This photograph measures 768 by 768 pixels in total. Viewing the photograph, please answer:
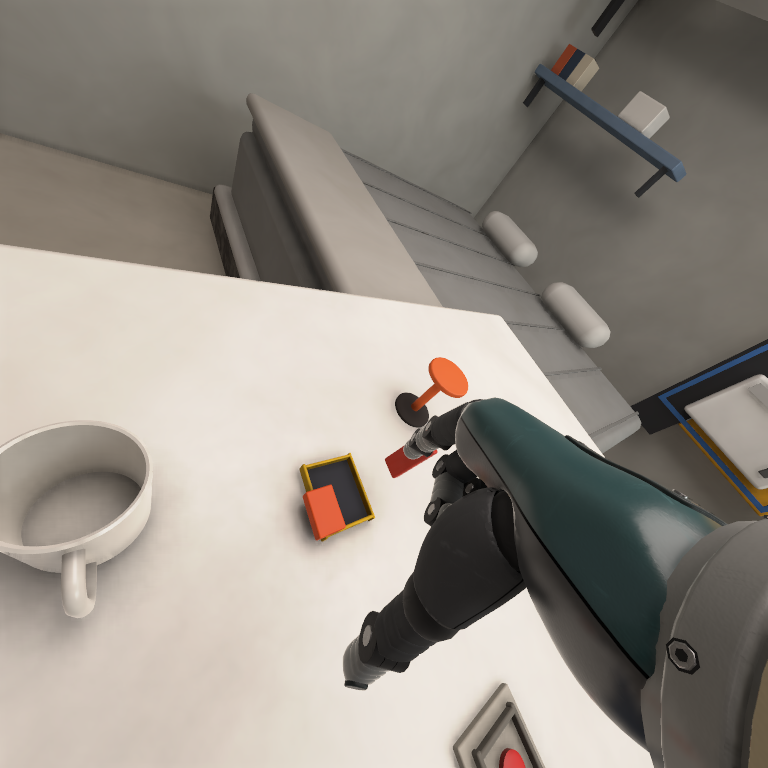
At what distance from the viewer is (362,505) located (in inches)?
15.87

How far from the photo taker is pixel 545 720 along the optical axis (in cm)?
37.1

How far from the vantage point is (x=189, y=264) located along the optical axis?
153.5cm

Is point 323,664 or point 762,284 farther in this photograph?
point 762,284

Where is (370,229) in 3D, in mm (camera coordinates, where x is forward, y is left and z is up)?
(1071, 47, 542)

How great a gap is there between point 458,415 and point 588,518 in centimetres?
8.2

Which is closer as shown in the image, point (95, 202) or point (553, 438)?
point (553, 438)

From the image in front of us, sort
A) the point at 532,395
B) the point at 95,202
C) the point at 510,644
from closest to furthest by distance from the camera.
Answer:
the point at 510,644
the point at 532,395
the point at 95,202

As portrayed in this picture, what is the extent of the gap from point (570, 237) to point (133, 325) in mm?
2882

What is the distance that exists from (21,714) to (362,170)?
1.920 m

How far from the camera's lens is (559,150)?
2408 millimetres

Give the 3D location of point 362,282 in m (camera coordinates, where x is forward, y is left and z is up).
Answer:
(0.845, 0.059, 0.281)

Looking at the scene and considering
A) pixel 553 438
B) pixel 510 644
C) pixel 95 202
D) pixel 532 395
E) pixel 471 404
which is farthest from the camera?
pixel 95 202

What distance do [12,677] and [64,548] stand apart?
0.116 meters

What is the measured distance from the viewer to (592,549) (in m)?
0.063

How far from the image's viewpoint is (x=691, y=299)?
190.0cm

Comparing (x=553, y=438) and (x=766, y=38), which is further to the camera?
(x=766, y=38)

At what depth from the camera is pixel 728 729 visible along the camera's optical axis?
39 mm

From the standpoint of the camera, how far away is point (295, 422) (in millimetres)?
428

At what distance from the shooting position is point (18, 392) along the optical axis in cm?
29.5

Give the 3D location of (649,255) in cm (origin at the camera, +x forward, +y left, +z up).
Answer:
(203.7, -177.1, 85.7)

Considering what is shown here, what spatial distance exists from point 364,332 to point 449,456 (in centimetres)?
47.6

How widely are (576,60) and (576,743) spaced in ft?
10.046
